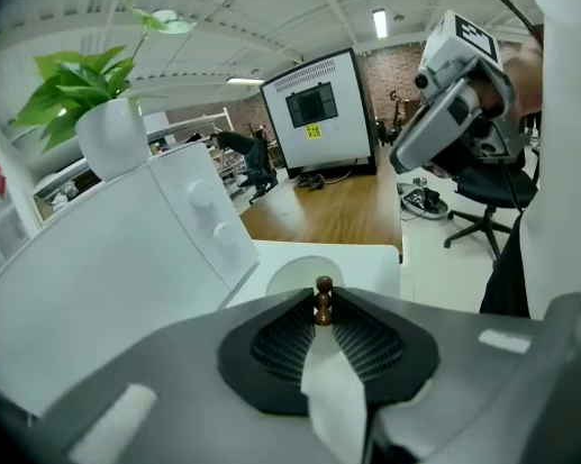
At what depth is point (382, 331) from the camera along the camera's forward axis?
0.205 feet

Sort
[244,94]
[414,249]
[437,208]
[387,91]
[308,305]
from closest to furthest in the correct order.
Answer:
[308,305], [414,249], [437,208], [387,91], [244,94]

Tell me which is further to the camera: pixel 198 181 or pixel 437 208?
pixel 437 208

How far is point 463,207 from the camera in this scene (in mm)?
1200

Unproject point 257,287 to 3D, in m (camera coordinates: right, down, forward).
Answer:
(-0.061, 0.102, 0.314)

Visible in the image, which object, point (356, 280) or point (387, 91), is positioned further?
point (387, 91)

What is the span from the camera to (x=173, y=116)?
3.08 meters

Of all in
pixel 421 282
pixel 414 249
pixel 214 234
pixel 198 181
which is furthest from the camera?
pixel 414 249

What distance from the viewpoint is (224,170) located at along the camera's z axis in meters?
3.16

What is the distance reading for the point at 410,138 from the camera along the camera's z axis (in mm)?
108

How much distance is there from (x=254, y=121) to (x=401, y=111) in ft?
12.10

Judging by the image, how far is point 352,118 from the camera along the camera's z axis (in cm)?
50.4

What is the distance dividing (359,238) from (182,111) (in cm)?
484.1

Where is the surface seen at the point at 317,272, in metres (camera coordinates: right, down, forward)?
(0.028, 0.044, 0.180)

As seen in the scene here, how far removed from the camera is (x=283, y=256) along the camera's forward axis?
364 millimetres

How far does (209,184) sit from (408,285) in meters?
1.18

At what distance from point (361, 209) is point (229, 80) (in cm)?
407.9

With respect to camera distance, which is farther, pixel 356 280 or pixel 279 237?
pixel 279 237

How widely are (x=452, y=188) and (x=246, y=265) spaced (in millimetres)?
2446

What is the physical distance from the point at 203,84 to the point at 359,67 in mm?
4111

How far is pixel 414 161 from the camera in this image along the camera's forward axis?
11.6 cm

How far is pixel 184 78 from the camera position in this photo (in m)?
2.35

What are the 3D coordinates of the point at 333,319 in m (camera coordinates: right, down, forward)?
(0.027, 0.061, 0.109)
